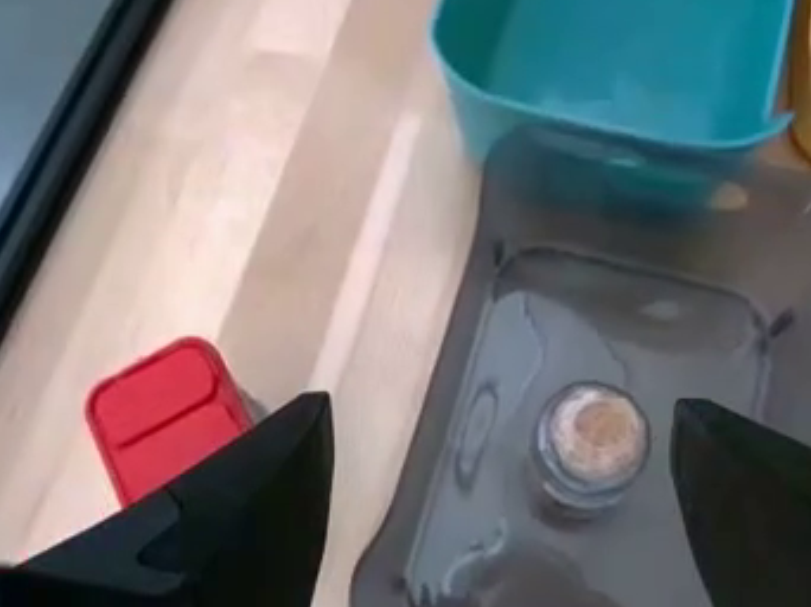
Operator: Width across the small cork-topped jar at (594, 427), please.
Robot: 48 mm
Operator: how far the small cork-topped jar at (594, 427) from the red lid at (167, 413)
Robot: 142 mm
